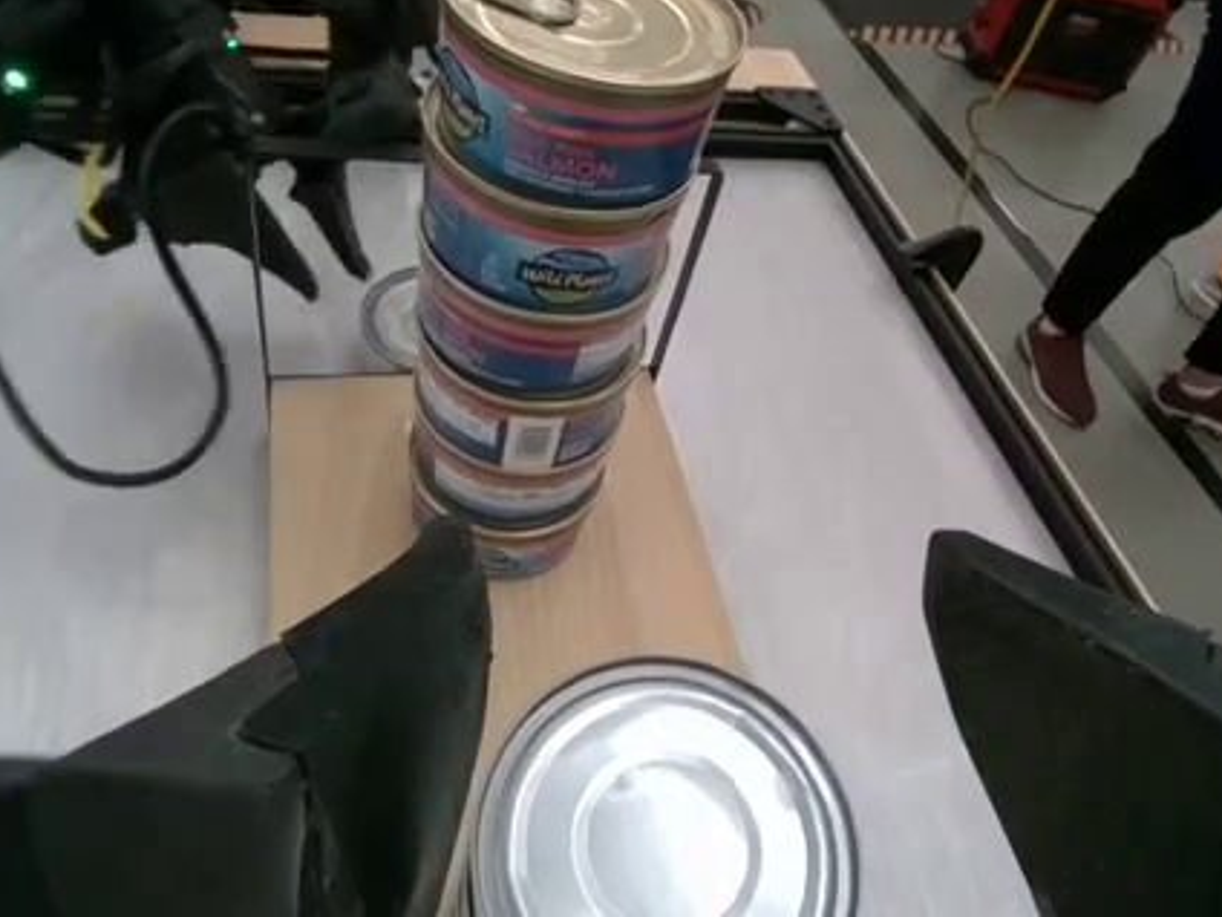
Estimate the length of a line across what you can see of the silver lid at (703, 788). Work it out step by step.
Actual size ≈ 8.2 cm
Edge pixels: (488, 788), (837, 788)
Size in the image = 837 − 488 = 349 px
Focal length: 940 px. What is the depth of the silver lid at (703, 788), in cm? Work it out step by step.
Distance = focal length × actual size / size in the image = 940 × 8.2 / 349 = 22.1 cm
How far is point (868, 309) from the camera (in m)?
0.672
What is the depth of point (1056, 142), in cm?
279.8
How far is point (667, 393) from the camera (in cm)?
57.6
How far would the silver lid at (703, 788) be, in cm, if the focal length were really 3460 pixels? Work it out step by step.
Distance = focal length × actual size / size in the image = 3460 × 8.2 / 349 = 81.3 cm
